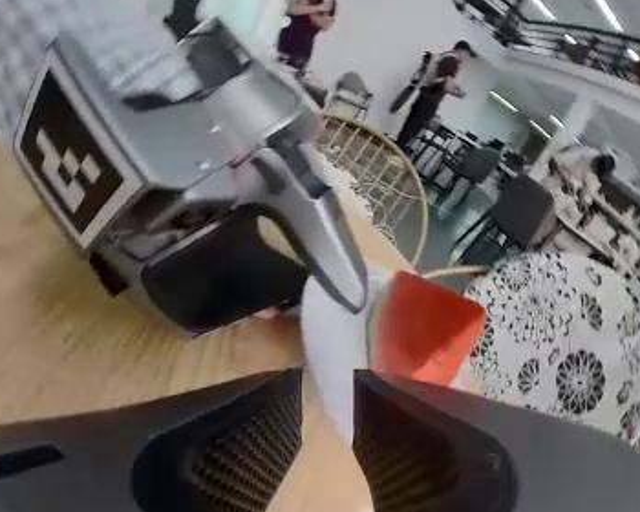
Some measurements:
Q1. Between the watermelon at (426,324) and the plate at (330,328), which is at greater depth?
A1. plate

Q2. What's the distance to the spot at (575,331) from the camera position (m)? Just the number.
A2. 0.352

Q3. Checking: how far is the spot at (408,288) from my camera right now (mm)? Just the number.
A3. 165

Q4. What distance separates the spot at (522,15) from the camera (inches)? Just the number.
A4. 145.9

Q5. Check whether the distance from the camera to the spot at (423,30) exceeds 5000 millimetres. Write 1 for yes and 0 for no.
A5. 0

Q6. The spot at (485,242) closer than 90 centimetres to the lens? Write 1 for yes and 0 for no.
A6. 0

